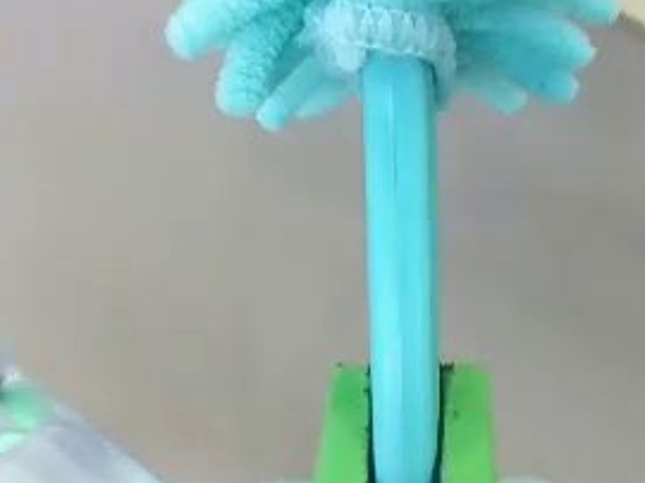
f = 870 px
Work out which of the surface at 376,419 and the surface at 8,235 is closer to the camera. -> the surface at 376,419
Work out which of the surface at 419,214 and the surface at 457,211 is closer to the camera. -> the surface at 419,214
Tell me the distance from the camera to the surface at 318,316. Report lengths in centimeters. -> about 58.3 centimetres
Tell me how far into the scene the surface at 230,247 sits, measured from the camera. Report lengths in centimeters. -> about 60.0 centimetres
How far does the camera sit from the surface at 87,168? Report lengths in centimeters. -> about 63.4 centimetres
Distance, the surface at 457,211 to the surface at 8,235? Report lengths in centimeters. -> about 36.1 centimetres
